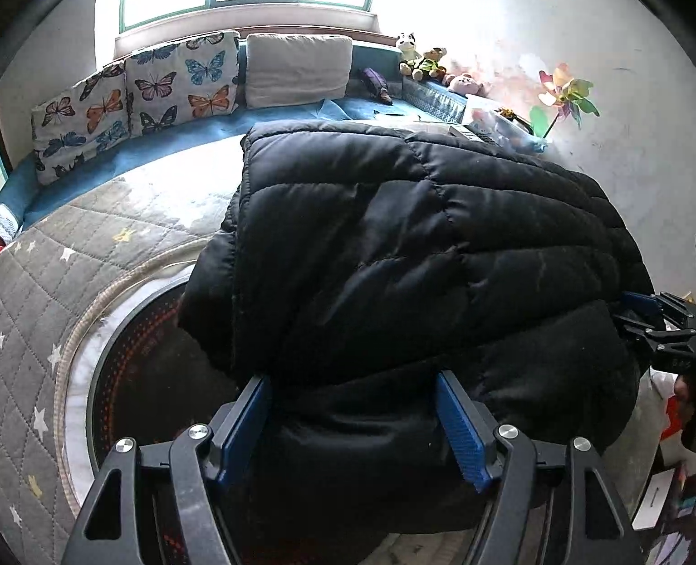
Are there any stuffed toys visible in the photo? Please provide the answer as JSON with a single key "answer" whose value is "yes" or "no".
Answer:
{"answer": "yes"}
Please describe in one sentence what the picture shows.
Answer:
The picture shows a black quilted padded garment held by gripper jaws above a table with a grey star-patterned cover, with a blue sofa, cushions, stuffed toys and a colourful pinwheel in the background.
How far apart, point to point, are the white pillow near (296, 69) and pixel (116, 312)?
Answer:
62.2 in.
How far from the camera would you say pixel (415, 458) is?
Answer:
3.9 in.
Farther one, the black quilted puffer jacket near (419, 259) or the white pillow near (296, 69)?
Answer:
The white pillow.
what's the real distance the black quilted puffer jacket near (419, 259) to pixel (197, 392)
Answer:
7.6 in.
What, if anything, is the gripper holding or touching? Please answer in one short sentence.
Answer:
The gripper is holding a black quilted padded item that resembles a puffer jacket.
